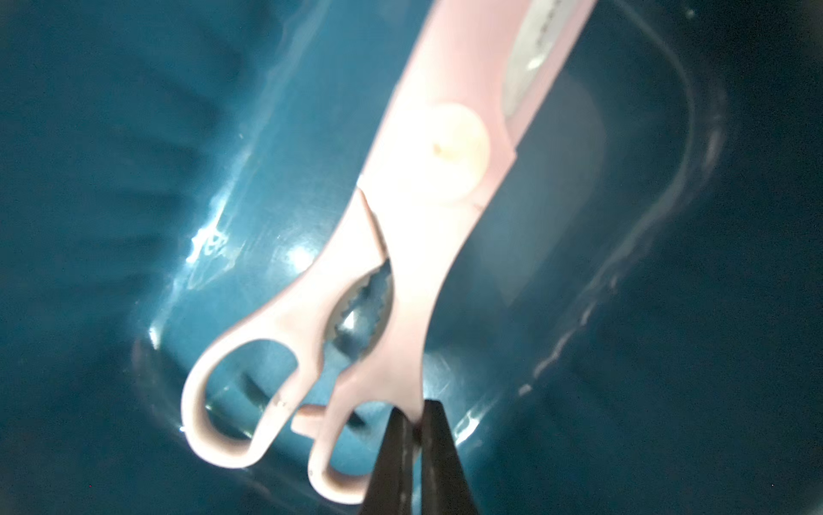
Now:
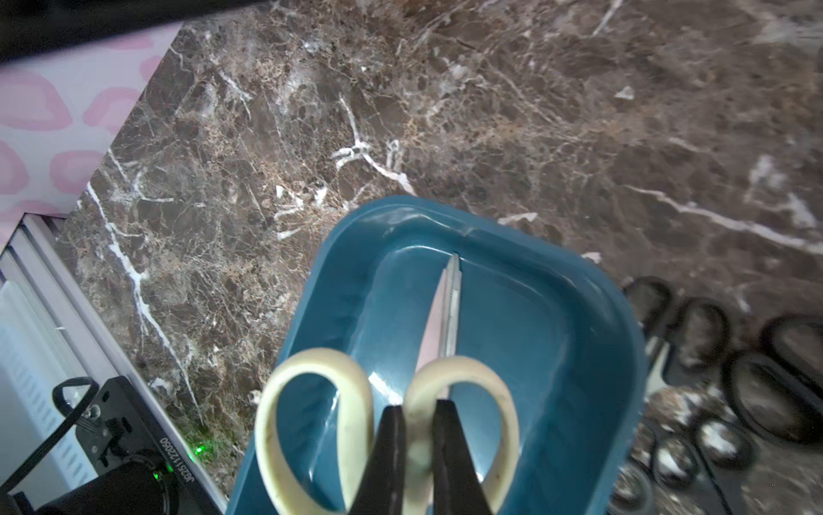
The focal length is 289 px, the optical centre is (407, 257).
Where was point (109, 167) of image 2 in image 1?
out of view
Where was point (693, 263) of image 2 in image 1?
out of view
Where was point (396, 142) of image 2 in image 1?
out of view
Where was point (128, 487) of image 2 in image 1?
out of view
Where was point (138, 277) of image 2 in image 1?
out of view
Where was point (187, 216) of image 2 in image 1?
out of view
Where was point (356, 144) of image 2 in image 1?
out of view
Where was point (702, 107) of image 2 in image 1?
out of view
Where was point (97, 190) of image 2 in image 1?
out of view
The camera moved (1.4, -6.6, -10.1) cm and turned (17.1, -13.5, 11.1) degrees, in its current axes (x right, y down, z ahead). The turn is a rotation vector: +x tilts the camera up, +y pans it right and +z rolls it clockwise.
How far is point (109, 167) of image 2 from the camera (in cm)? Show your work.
In image 1: out of view, so can't triangulate
Depth by eye ≈ 29.7 cm
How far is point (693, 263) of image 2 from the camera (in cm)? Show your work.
In image 1: out of view, so can't triangulate
Depth by eye ≈ 17.2 cm
